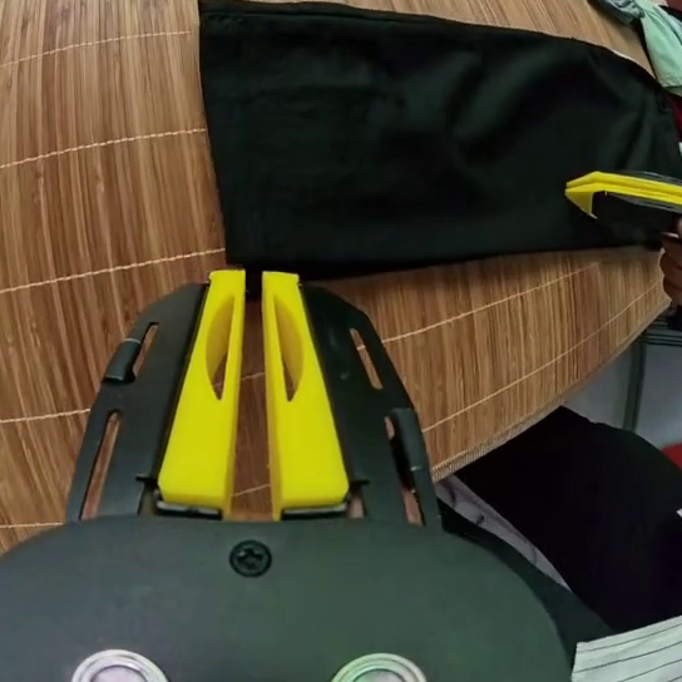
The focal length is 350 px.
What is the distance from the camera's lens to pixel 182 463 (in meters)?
0.064

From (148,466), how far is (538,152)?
28.3 centimetres

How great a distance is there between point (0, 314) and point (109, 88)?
11.1cm

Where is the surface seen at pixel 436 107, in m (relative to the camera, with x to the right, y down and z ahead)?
(0.061, -0.126, 0.171)

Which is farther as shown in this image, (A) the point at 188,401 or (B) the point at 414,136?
(B) the point at 414,136

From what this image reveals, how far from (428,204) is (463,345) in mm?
80

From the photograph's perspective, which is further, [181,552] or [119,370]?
[119,370]

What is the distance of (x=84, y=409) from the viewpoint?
4.75 inches

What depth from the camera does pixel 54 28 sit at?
82 mm

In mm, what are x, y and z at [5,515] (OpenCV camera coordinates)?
(-149, 94, 107)

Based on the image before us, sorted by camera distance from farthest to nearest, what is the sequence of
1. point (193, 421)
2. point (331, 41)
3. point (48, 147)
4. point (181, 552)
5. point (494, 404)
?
point (494, 404), point (331, 41), point (48, 147), point (193, 421), point (181, 552)

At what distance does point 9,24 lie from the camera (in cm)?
6.9

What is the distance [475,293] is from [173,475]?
18.6 centimetres

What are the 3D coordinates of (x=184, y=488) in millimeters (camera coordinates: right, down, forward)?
(-28, 29, 61)

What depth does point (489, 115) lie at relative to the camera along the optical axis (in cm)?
18.9

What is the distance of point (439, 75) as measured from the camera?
17.2 centimetres

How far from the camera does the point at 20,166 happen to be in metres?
0.092

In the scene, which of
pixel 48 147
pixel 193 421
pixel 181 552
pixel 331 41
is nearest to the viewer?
pixel 181 552

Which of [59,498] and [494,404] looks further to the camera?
[494,404]

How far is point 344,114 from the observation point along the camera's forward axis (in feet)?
0.493

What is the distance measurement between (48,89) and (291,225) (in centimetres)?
12.9

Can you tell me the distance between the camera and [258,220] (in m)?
0.140

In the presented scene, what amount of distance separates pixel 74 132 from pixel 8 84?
0.157 feet
